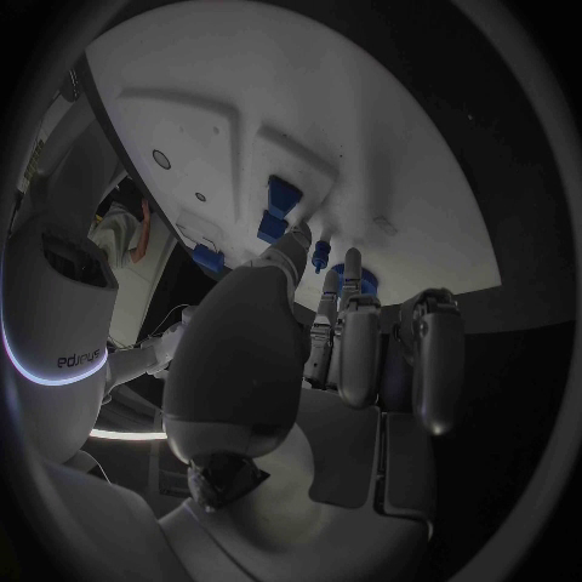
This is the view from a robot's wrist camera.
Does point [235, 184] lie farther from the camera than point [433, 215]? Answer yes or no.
Yes
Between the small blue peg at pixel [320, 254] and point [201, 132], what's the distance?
11.5 centimeters
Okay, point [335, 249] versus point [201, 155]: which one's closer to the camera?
Point [201, 155]
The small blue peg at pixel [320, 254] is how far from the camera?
13.8 centimeters
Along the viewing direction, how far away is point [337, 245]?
15.1 centimeters
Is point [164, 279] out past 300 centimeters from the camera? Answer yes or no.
No
